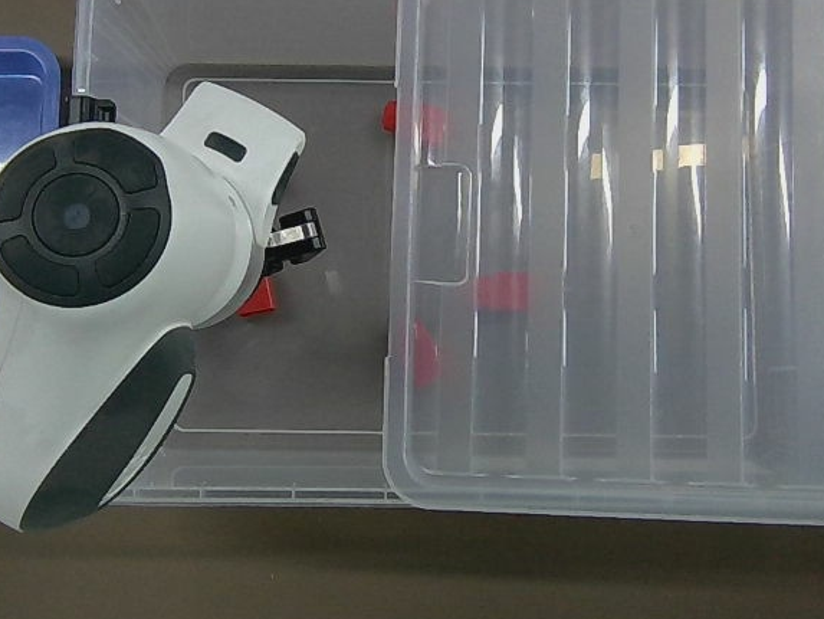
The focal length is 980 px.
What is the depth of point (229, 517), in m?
0.83
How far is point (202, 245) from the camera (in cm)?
39.0
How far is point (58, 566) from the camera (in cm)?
83.1
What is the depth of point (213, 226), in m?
0.40
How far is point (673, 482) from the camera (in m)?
0.66
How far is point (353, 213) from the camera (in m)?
0.86
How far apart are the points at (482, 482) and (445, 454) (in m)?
0.03
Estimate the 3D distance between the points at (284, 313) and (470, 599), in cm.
28.6
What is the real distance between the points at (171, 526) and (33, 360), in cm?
50.8
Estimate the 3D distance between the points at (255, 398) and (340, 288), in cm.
11.8
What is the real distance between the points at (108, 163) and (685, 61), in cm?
47.3
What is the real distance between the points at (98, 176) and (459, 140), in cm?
37.3
